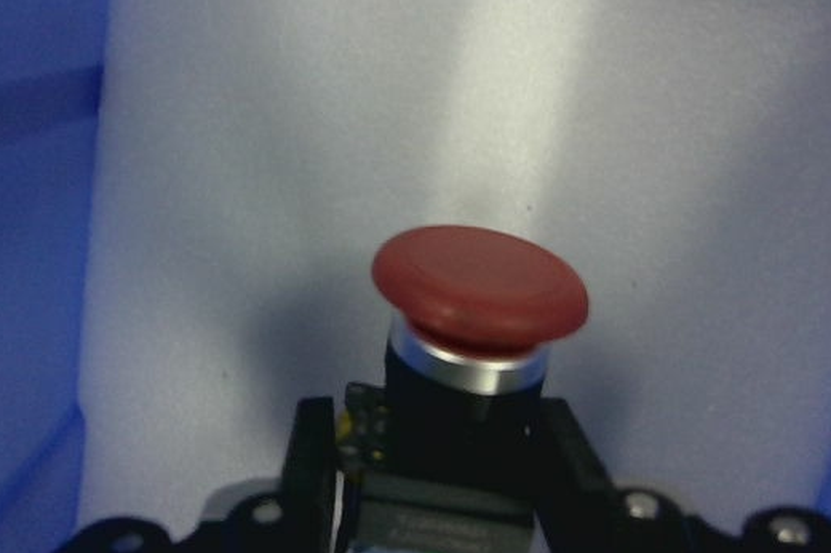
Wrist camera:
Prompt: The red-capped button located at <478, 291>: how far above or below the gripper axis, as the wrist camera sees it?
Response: up 1.6 inches

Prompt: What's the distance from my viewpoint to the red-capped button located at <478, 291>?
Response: 5.2 inches

